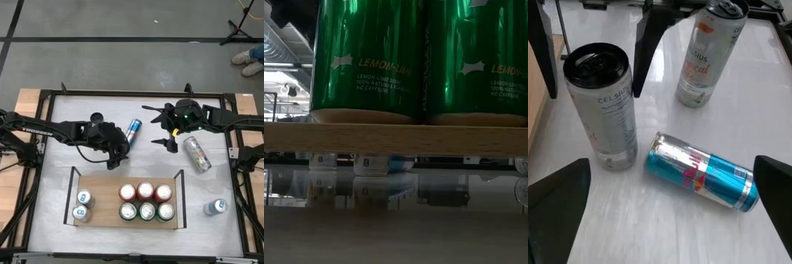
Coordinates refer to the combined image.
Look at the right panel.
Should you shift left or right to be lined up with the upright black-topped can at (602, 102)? Left
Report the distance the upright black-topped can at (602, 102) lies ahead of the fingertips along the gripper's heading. 0.094 m
